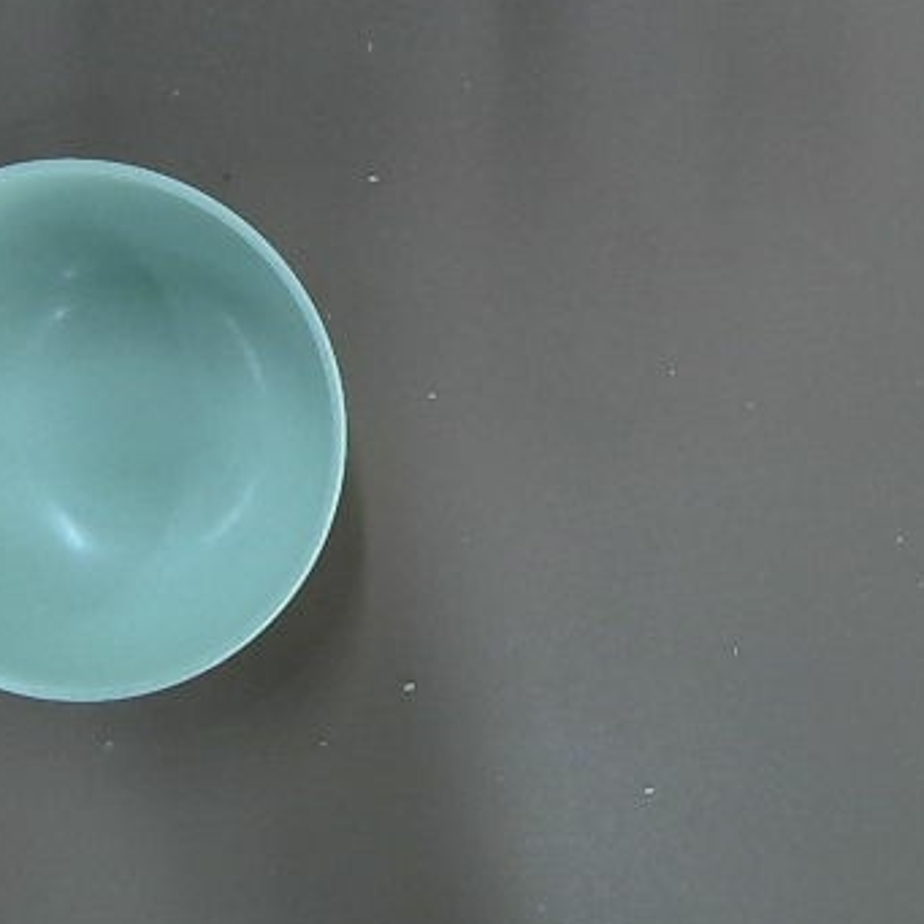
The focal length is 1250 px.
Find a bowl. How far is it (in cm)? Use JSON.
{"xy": [79, 426], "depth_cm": 36.1}
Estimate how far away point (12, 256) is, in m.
0.336
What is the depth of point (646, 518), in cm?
36.6
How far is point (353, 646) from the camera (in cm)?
37.2
